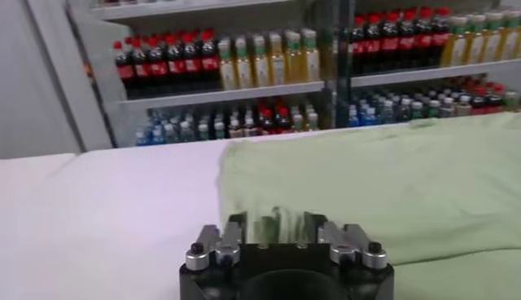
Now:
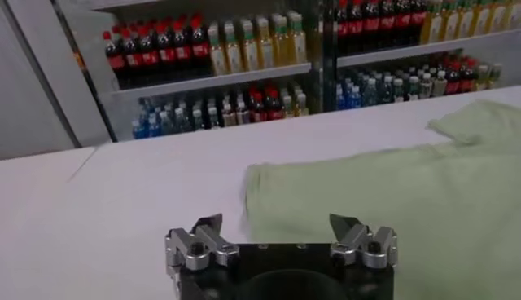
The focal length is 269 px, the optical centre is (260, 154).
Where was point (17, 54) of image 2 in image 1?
[36, 62]
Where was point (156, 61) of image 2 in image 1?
[165, 72]
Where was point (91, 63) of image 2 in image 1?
[100, 72]
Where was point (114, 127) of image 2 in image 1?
[118, 138]
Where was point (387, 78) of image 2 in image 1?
[404, 101]
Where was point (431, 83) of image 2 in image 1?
[453, 108]
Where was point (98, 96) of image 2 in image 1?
[104, 105]
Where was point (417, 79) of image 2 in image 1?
[437, 103]
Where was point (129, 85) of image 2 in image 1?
[136, 95]
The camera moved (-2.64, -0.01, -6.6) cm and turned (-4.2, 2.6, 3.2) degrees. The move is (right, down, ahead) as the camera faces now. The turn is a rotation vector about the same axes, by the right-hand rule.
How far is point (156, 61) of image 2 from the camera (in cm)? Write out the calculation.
Match in image 1: (165, 72)
Lens distortion: small
With the camera's turn undone = (165, 72) rotated by (4.2, -2.6, -3.2) degrees = (143, 54)
Parallax in x = 143 − 156 = -13 px
Pixels from centre = 143 − 260 = -117 px
Depth = (focal length × move right − pixels from centre × move ahead) ÷ parallax = (269 × (-2.64) − (-117) × (-6.6)) ÷ (-13) = (-710.16 − 772.2) ÷ (-13) = -1482.36 ÷ (-13) = 114.0 cm
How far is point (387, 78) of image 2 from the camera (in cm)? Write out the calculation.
Match in image 1: (404, 101)
Lens distortion: small
With the camera's turn undone = (404, 101) rotated by (4.2, -2.6, -3.2) degrees = (387, 74)
Parallax in y = 74 − 78 = -4 px, too small to triangulate
Depth by eye ≈ 127.5 cm
